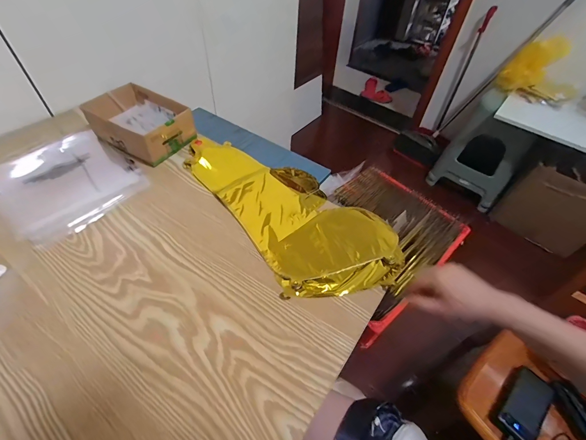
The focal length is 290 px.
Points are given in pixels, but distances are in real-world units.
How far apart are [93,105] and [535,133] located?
1558mm

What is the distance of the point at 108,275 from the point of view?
42.3cm

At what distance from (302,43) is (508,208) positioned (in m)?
1.663

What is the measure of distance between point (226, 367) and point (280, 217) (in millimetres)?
242

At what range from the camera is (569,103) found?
4.432 ft

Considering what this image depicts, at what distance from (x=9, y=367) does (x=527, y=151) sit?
175.4 centimetres

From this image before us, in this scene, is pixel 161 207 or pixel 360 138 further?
pixel 360 138

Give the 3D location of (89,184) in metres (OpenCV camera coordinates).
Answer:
(-0.375, -0.066, 0.541)

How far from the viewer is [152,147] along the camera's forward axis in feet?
1.809

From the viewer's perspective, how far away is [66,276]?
1.376 ft

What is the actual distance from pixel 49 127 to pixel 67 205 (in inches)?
11.74

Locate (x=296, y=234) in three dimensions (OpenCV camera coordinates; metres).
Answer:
(0.005, 0.024, 0.480)

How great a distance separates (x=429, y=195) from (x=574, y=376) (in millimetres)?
1663

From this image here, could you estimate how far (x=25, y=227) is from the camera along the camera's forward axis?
0.467 m

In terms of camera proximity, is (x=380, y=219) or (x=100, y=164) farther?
(x=100, y=164)

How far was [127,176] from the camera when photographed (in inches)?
22.00

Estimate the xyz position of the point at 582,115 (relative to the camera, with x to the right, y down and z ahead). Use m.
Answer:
(1.331, -0.481, 1.355)

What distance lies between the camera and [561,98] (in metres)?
1.337

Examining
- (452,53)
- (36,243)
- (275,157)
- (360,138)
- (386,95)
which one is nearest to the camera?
(36,243)

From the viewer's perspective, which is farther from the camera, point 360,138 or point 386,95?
point 386,95

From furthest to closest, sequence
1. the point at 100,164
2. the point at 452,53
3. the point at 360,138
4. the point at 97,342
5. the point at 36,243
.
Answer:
the point at 360,138
the point at 452,53
the point at 100,164
the point at 36,243
the point at 97,342

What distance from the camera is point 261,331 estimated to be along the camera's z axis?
380 millimetres

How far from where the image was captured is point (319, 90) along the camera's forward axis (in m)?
2.046
